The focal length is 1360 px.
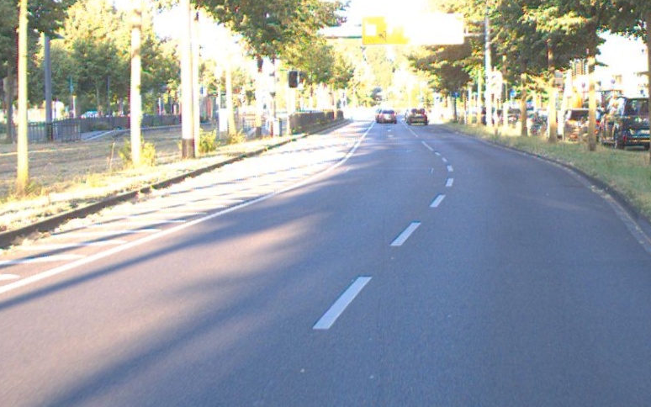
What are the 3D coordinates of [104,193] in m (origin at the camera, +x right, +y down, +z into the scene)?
(-3.38, -0.15, 21.26)

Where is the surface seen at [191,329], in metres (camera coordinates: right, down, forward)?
(-0.90, 0.80, 9.37)

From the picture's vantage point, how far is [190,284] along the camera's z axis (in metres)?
11.6

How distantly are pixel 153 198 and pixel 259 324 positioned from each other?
41.9 ft

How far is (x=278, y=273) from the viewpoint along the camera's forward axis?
12254mm

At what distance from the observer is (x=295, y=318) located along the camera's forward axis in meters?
9.76

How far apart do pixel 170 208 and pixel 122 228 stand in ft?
9.80

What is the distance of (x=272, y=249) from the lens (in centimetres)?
1431

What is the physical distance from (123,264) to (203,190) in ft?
34.7

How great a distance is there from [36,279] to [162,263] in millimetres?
1519

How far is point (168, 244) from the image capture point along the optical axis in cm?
1500

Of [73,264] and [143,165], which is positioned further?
[143,165]

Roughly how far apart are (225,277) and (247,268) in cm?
77

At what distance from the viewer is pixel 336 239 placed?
15403mm

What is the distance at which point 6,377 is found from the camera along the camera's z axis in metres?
7.79

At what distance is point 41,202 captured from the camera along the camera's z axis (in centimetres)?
1839

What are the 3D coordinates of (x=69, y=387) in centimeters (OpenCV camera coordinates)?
(-136, 93, 746)

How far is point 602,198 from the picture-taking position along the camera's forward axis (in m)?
21.8

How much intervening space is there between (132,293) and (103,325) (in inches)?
62.7
